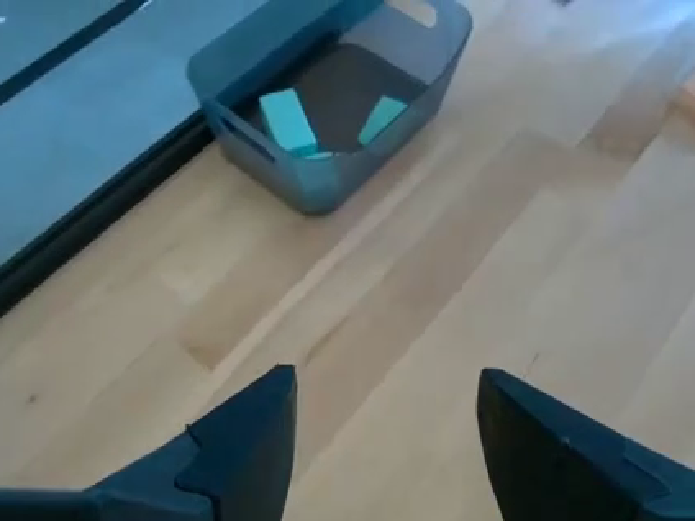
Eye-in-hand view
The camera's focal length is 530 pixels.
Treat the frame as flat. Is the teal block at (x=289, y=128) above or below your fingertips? above
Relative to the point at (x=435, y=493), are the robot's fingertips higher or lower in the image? higher
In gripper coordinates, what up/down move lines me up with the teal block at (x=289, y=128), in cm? 3.9 up
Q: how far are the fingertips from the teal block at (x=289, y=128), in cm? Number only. 35.6
